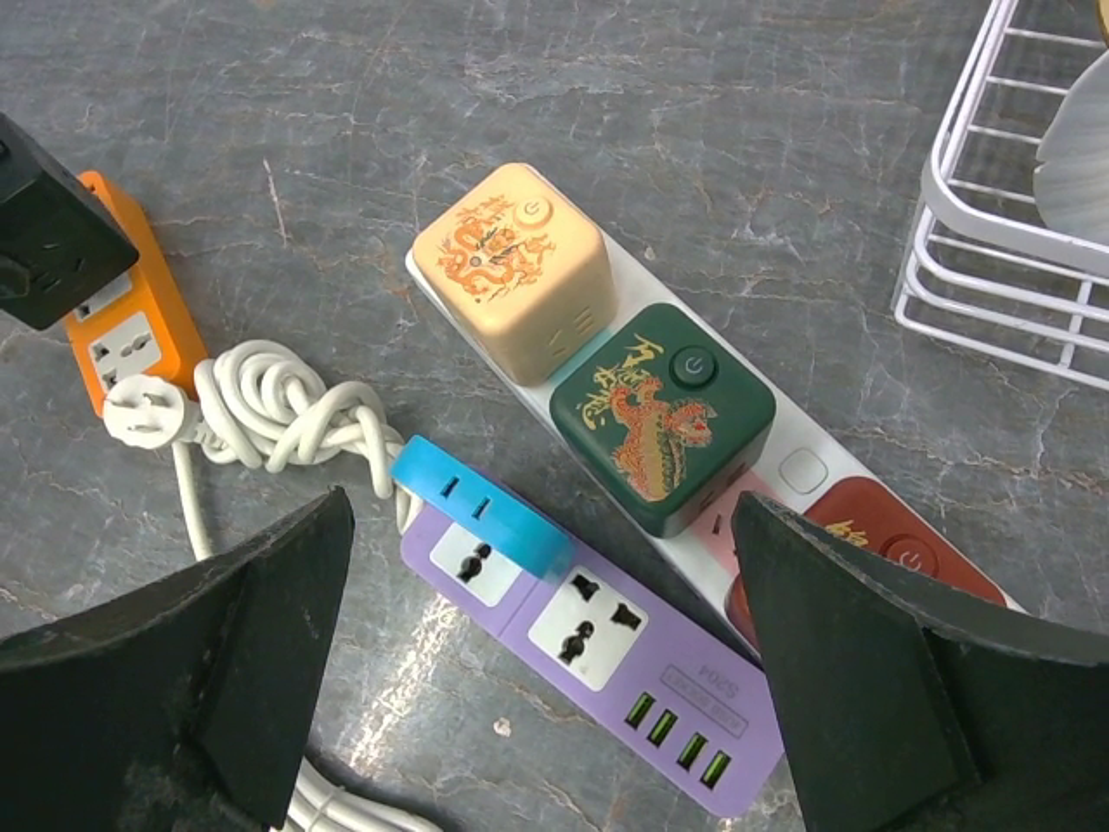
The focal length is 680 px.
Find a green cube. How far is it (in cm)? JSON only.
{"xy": [659, 416], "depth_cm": 21.3}
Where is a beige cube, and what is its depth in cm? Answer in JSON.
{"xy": [512, 260], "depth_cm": 24.1}
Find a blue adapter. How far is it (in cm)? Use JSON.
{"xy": [477, 503], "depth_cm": 21.0}
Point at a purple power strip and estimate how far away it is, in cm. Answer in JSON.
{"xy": [607, 642], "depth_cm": 24.7}
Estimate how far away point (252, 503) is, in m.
0.327
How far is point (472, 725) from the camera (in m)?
0.277
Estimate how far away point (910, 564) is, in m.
0.184
